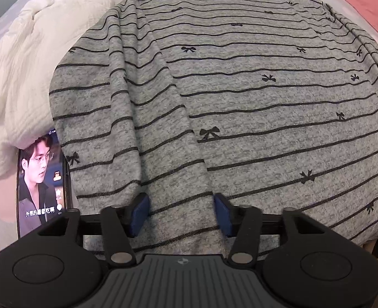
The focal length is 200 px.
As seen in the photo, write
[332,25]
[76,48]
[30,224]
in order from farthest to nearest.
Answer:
1. [332,25]
2. [76,48]
3. [30,224]

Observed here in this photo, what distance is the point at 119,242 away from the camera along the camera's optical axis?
70 mm

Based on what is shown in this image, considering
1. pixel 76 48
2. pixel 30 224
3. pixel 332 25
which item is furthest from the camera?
pixel 332 25

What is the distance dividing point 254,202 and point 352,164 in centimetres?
13.7

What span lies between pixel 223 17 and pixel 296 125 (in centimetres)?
21.7

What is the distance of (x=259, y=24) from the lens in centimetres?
27.7

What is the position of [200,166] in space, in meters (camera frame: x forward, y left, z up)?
(0.176, -0.010, -0.011)

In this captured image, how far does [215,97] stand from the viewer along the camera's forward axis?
21.0 centimetres

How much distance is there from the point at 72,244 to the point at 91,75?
0.627ft

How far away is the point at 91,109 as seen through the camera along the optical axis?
0.186 m

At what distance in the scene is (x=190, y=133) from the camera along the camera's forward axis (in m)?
0.188

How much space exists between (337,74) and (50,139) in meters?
0.401

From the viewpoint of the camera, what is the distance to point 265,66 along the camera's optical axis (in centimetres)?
23.4

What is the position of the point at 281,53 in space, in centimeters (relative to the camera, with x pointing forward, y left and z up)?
(24.8, -13.4, 14.2)

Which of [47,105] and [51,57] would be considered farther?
[51,57]

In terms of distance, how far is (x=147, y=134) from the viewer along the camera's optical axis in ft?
0.629

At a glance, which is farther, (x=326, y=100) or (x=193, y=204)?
(x=326, y=100)

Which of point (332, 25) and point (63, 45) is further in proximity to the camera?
point (332, 25)

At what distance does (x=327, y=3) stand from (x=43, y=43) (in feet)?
2.423

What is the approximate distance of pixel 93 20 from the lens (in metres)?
0.233

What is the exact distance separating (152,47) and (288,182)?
0.740ft

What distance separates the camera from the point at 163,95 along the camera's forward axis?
20.6cm

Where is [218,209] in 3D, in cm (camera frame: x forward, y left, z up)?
(12.6, -1.9, -3.5)
